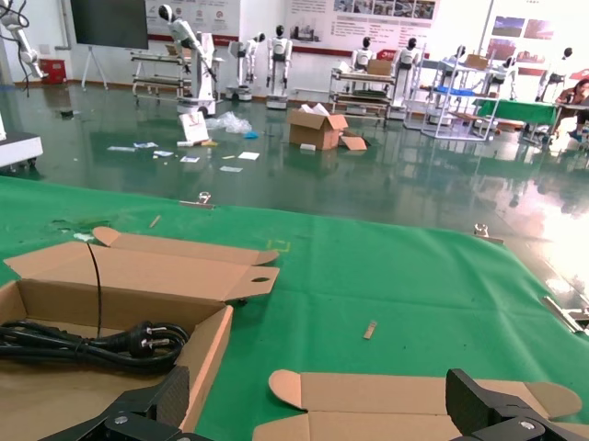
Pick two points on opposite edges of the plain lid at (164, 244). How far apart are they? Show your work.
Actual span ≈ 29.2 cm
Edge pixels: (94, 235), (274, 260)
Span in the image = √((274 - 94)² + (260 - 235)²) = 182 px
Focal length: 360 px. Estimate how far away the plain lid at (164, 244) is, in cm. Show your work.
Depth = focal length × actual span / span in the image = 360 × 29.2 / 182 = 57.8 cm
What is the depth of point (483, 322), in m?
0.475
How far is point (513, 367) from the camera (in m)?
0.404
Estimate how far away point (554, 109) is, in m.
4.793
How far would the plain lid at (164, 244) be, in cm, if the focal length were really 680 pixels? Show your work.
Depth = focal length × actual span / span in the image = 680 × 29.2 / 182 = 109.1 cm
